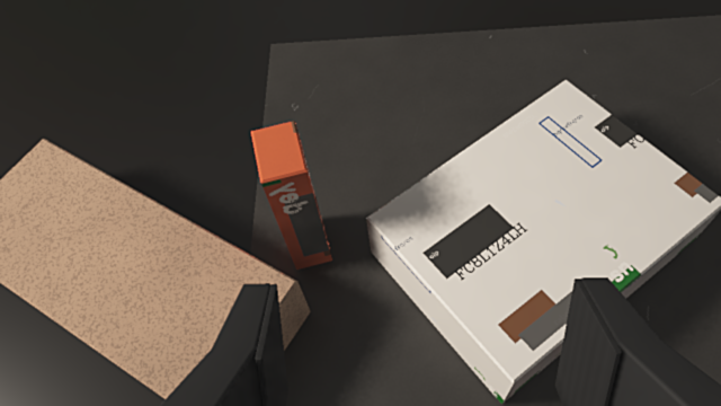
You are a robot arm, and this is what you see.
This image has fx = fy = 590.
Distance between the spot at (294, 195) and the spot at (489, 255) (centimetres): 7.8 cm
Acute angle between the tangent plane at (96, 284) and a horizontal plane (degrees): 0 deg
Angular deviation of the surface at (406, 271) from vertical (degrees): 1 deg
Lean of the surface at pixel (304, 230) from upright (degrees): 0 deg
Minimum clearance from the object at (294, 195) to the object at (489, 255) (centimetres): 1.8 cm
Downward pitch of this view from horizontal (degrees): 59 deg
